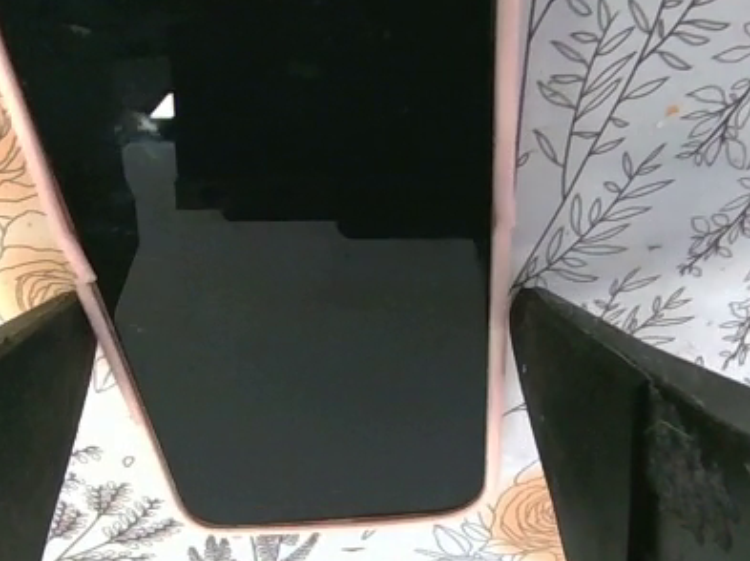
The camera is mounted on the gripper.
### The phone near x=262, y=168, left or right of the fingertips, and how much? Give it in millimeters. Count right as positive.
-5

